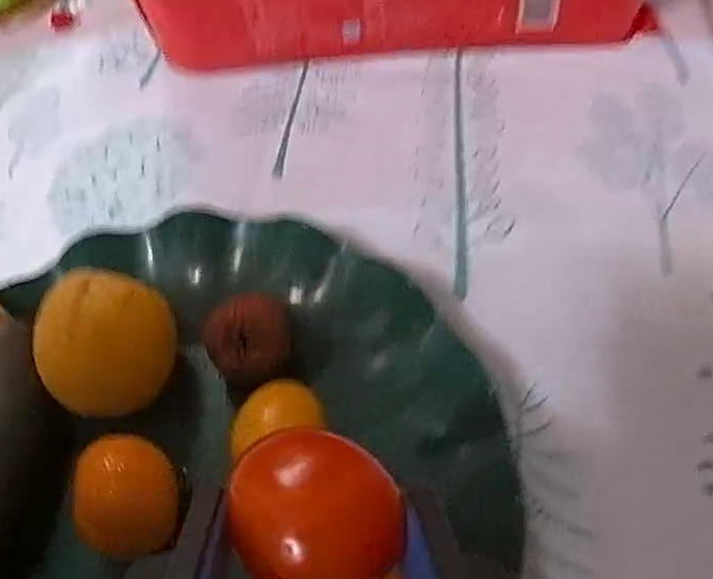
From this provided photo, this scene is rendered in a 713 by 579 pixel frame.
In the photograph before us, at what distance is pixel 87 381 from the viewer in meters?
0.198

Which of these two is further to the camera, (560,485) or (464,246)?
(464,246)

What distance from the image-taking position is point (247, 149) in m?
0.308

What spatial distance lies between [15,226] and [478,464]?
26.2 centimetres

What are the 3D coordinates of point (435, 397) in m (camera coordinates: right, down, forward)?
(0.026, 0.035, 0.204)

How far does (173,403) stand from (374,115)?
0.173m

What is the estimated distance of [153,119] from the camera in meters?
0.332

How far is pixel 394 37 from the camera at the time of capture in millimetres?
324

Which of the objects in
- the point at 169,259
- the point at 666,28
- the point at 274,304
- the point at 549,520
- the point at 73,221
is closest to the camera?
the point at 549,520

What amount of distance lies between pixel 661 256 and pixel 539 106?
0.337 ft

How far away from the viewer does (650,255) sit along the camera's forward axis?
0.250 meters

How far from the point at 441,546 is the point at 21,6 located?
509mm

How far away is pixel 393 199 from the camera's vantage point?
0.916ft

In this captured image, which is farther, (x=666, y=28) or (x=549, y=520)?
(x=666, y=28)

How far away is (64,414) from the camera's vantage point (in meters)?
0.221

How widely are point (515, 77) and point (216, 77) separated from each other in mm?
167

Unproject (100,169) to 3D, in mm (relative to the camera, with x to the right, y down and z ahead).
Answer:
(-136, -66, 316)

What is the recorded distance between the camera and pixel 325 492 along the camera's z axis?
0.109 m

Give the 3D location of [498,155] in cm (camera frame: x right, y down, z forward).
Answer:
(6.7, -6.3, 28.9)

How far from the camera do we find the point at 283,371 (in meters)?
0.227

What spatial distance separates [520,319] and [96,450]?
0.161 metres

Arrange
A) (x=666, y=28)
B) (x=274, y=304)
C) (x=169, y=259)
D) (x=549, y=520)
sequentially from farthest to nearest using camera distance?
1. (x=666, y=28)
2. (x=169, y=259)
3. (x=274, y=304)
4. (x=549, y=520)

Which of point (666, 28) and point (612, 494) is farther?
point (666, 28)
